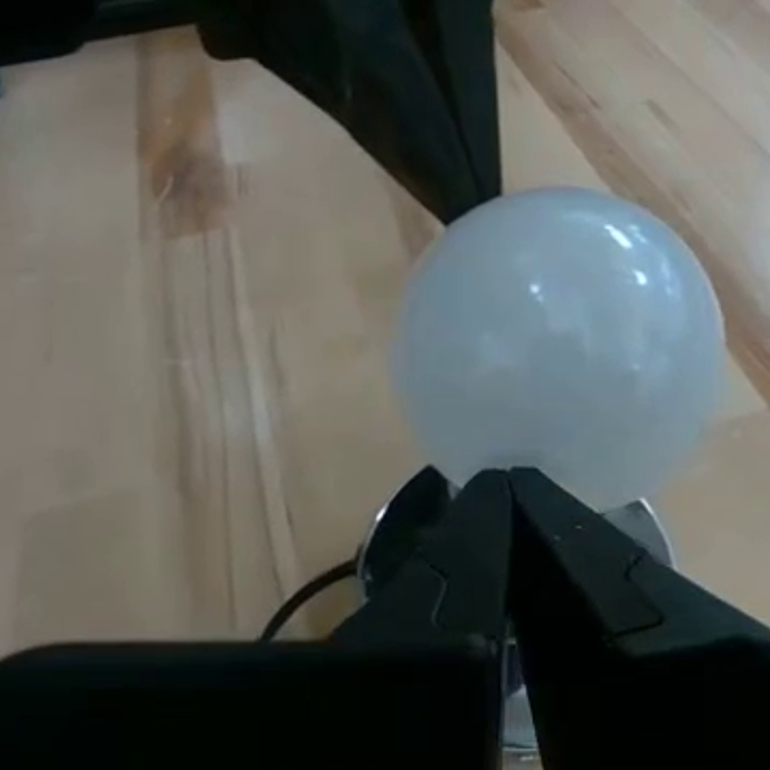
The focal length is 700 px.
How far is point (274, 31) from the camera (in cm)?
14.6
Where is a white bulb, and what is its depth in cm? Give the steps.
Pixel: (557, 351)
Opposite edges: (402, 316), (720, 371)
Apparent size = sqrt((720 - 402)^2 + (371 - 316)^2) = 323 px
True size: about 5.6 cm
Depth = focal length * true size / apparent size = 700 * 5.6 / 323 = 12.1 cm
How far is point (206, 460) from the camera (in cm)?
26.0
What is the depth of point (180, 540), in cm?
24.0
